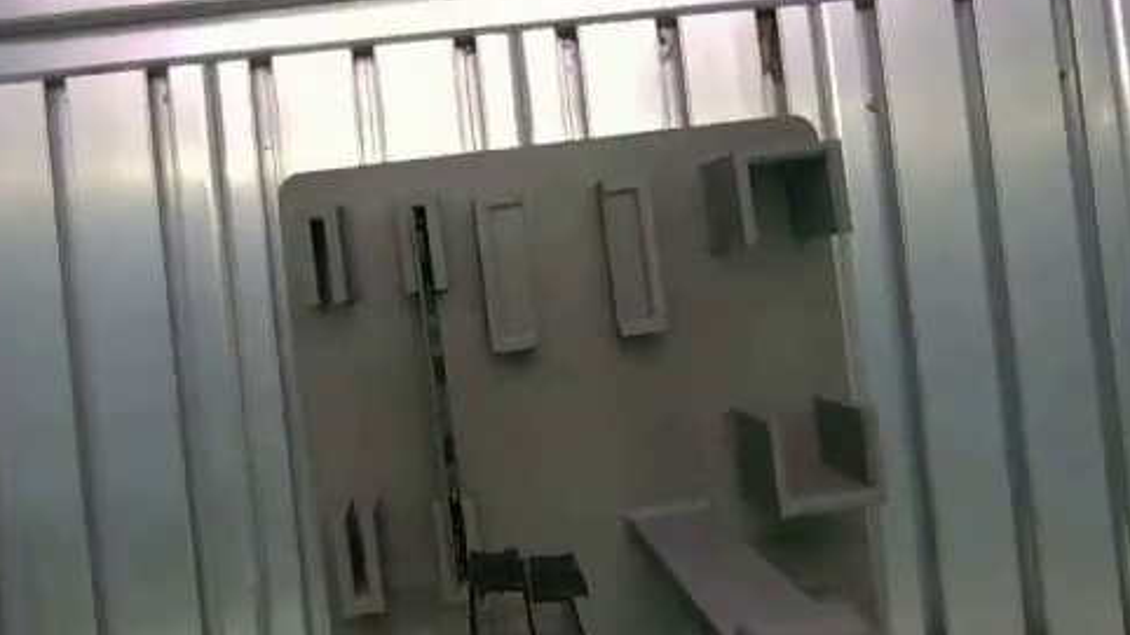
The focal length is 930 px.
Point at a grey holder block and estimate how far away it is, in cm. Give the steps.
Pixel: (791, 476)
Edge pixels: (738, 468), (875, 449)
Span in pixels = √((875 − 738)² + (468 − 449)²) = 138 px
True span ≈ 4.8 cm
Depth = focal length × true span / span in pixels = 930 × 4.8 / 138 = 32.3 cm
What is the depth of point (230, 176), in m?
0.36
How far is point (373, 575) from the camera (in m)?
0.32
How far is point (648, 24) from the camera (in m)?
0.36
